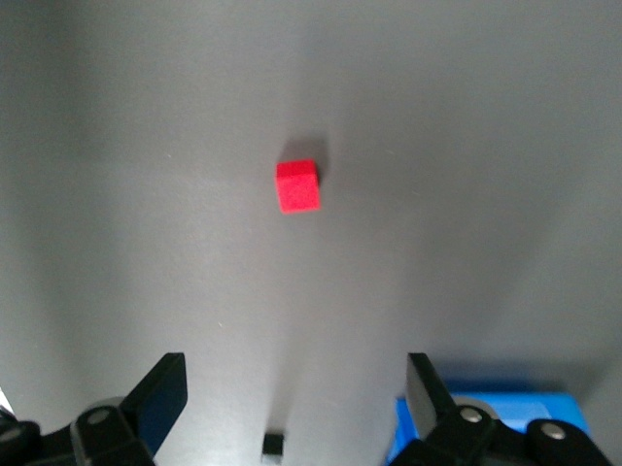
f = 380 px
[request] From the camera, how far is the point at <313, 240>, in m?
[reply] 0.405 m
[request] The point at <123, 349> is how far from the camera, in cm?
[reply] 48.2 cm
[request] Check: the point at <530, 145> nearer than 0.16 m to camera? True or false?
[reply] false
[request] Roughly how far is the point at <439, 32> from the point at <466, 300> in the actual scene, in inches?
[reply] 12.1 in
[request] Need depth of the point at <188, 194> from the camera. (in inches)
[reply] 14.5 in
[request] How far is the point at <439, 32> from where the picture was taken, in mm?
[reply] 296 mm
